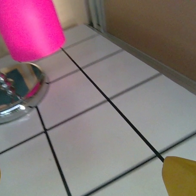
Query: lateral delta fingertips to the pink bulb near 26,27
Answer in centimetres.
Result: 6.0 centimetres to the left
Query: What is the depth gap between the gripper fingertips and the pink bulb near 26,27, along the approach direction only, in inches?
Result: 5.8 inches
